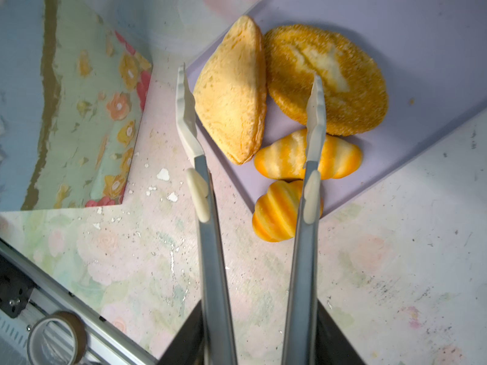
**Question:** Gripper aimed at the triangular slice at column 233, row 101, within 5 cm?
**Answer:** No.

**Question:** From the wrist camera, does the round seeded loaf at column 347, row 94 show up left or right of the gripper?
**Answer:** My answer: right.

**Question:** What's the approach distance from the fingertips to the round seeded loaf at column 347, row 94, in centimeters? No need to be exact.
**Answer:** Approximately 18 cm.

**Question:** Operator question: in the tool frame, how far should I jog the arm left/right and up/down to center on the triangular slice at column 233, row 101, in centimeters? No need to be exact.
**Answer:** The gripper should go 2 cm left and 7 cm up.

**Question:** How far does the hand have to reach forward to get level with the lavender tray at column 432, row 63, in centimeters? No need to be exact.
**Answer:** Around 22 cm forward.

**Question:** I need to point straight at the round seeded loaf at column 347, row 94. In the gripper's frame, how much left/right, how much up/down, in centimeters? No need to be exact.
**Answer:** Go 10 cm right and 7 cm up.

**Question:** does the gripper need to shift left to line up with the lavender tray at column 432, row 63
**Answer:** No.

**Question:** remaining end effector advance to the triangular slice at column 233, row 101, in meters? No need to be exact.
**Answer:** 0.20 m or so.

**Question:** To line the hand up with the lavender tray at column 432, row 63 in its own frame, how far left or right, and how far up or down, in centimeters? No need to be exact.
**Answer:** Aligning the claw with the lavender tray at column 432, row 63 in the gripper frame takes 22 cm right and 11 cm up.

